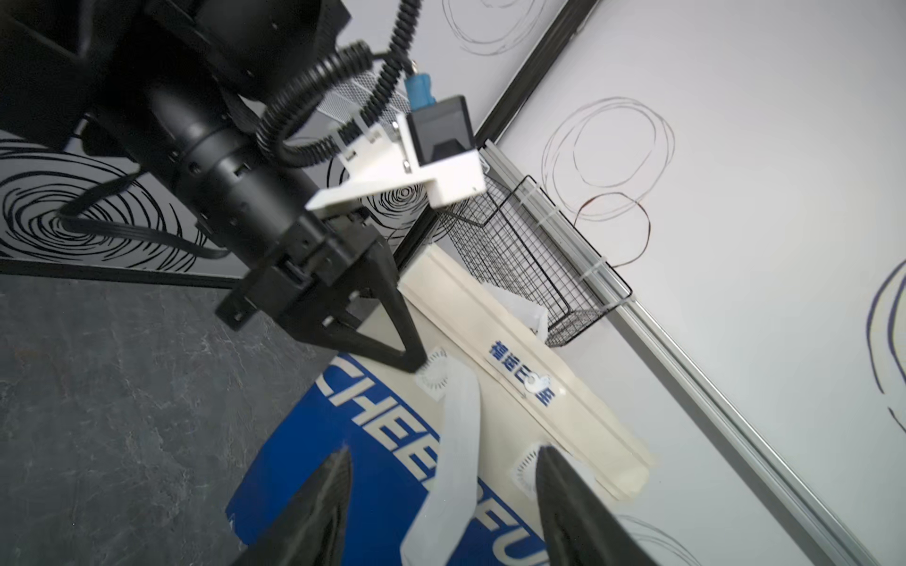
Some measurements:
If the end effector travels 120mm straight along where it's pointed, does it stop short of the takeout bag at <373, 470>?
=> no
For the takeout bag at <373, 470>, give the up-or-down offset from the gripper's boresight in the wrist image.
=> 110mm down
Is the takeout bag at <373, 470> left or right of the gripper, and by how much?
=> 48mm left
